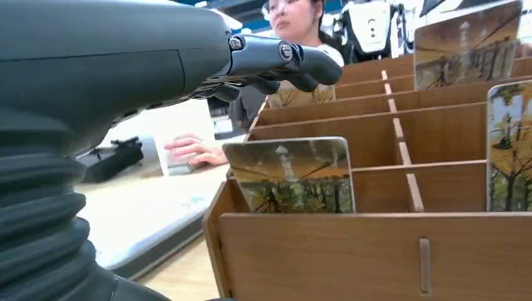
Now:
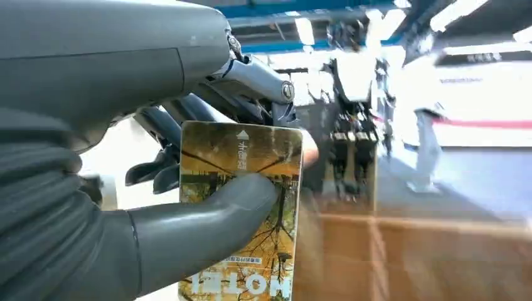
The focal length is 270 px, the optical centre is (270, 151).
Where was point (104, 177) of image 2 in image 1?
[142, 137]
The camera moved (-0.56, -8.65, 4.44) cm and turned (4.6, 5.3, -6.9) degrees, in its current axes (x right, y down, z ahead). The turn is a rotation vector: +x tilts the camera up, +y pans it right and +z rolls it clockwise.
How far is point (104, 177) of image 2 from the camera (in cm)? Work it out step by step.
In image 1: (142, 137)
Lens distortion: small
With the camera's turn undone = (142, 137) rotated by (-4.6, -5.3, 6.9) degrees = (112, 141)
Shift in y = 141 - 177 = -36 px
Pixels from centre = 141 - 151 = -10 px
Depth = (focal length * move down - pixels from centre * move ahead) / shift = (270 * (-8.65) - (-10) * 4.44) / (-36) = (-2335.5 - (-44.4)) / (-36) = -2291.1 / (-36) = 63.6 cm
